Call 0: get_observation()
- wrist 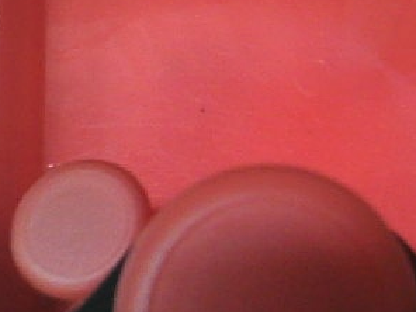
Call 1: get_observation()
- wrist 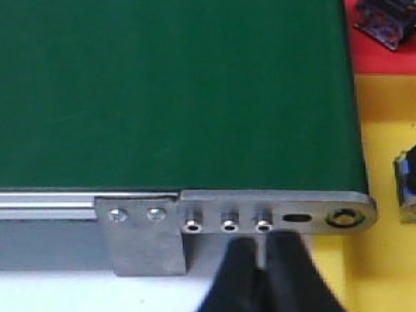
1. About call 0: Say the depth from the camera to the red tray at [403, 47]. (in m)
Seen from the camera, the red tray at [403, 47] lies at a depth of 0.288 m.
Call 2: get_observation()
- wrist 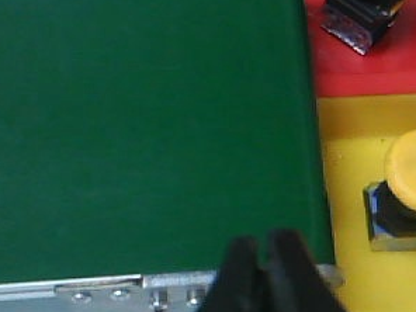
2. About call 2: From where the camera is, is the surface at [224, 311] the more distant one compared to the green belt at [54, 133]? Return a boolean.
False
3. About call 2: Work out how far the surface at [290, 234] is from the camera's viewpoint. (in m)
The z-distance from the camera to the surface at [290, 234] is 0.114 m.
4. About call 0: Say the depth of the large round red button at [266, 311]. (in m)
Relative to the camera, the large round red button at [266, 311] sits at a depth of 0.080 m.
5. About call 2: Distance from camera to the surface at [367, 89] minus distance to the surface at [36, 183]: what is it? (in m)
The difference in camera distance, the surface at [367, 89] minus the surface at [36, 183], is 0.050 m.
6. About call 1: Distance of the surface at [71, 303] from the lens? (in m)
The scene depth at the surface at [71, 303] is 0.333 m.
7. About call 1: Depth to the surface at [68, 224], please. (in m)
The surface at [68, 224] is at a depth of 0.355 m.
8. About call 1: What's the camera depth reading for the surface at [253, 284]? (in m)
The distance between the lens and the surface at [253, 284] is 0.095 m.
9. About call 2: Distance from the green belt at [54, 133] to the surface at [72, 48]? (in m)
distance from the surface at [72, 48] to the green belt at [54, 133] is roughly 0.044 m
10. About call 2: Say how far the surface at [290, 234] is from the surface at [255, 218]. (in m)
The surface at [290, 234] and the surface at [255, 218] are 0.172 m apart.
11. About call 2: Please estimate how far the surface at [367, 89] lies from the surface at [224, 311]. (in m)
The segment joining the surface at [367, 89] and the surface at [224, 311] has a length of 0.276 m.
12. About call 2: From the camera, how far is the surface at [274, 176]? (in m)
The picture puts the surface at [274, 176] at a depth of 0.292 m.
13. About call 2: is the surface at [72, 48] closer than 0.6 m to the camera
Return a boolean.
True
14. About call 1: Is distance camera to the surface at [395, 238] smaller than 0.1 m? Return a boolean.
False
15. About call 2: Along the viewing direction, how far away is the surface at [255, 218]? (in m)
The surface at [255, 218] sits 0.285 m from the camera.
